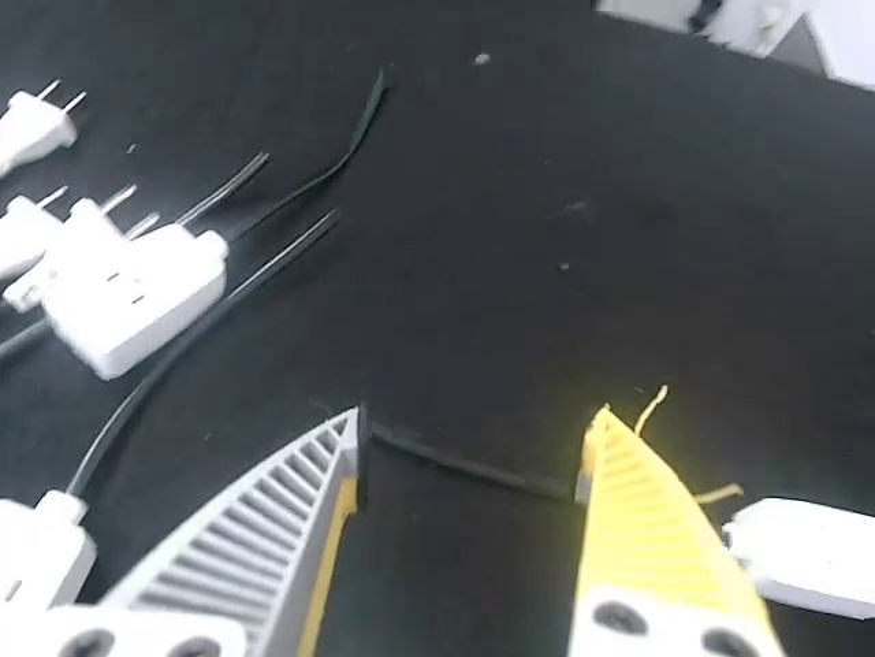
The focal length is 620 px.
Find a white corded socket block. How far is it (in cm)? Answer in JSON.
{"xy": [803, 553], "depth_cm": 19.9}
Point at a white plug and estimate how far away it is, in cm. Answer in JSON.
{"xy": [29, 226], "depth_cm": 21.2}
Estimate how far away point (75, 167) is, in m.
0.247
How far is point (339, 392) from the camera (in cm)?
21.7
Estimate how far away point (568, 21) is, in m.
0.368
